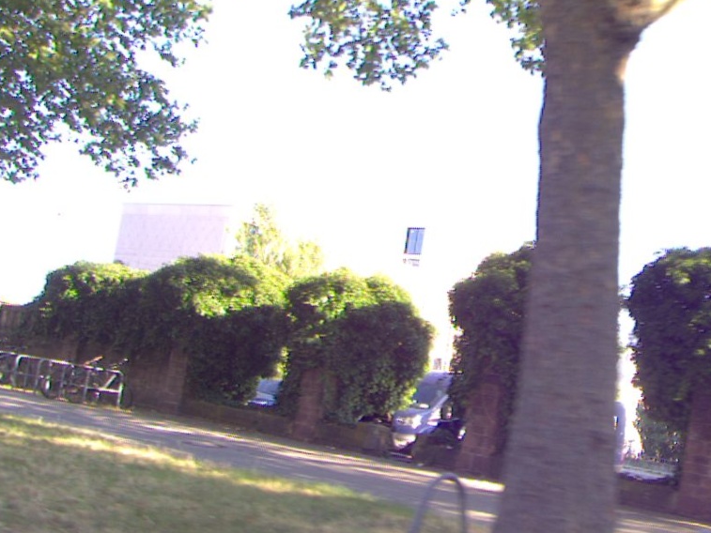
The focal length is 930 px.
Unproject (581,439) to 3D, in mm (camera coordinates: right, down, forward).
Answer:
(1545, 1138, 6206)

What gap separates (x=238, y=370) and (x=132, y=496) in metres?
14.9

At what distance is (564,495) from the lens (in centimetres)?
614

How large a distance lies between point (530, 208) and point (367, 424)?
1362 centimetres

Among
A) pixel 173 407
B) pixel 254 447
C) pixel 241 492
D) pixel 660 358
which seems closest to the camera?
pixel 241 492

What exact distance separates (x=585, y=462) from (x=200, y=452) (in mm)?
10165

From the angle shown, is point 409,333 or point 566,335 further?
point 409,333

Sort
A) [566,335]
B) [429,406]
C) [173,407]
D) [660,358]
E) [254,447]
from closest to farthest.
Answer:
[566,335]
[660,358]
[254,447]
[429,406]
[173,407]

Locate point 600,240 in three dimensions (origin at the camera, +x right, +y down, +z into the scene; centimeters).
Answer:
(175, -20, 655)

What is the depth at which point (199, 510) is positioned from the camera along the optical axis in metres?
9.00

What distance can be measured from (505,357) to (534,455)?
11.3 m

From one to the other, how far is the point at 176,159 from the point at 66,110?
2288mm

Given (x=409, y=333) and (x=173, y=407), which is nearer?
(x=409, y=333)

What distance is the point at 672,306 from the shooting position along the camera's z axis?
15315 mm

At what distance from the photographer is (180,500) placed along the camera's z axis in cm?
949

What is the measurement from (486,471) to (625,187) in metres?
11.4

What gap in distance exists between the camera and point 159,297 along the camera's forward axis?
2444 centimetres

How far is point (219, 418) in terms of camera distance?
22.9 meters

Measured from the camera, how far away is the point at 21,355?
29.5 metres

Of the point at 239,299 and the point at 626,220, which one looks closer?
the point at 626,220

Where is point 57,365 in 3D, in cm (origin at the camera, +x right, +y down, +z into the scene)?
(-804, 278, 2815)

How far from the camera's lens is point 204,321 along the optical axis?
2404 centimetres

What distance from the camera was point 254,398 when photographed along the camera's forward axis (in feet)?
83.0
